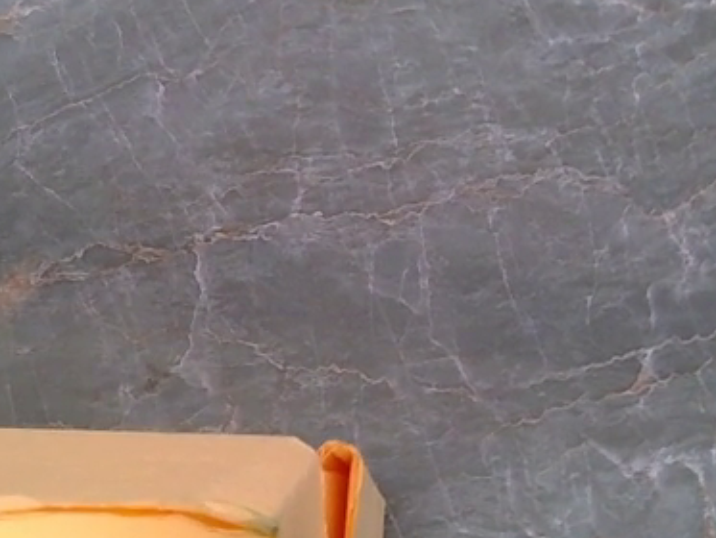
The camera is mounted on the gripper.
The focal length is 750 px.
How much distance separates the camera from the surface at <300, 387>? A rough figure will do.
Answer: About 22 centimeters.
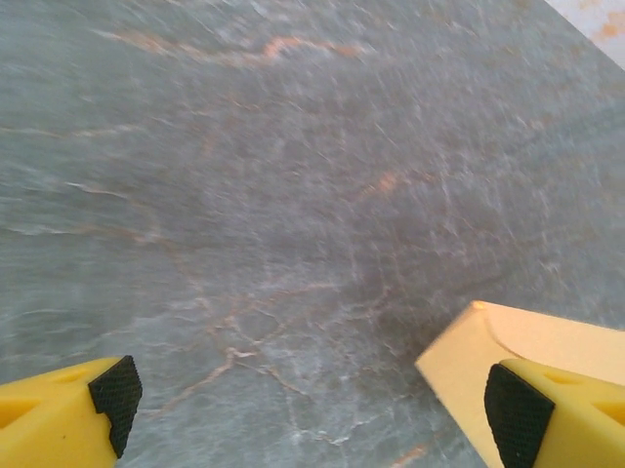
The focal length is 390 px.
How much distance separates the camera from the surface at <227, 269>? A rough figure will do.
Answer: About 19 centimeters.
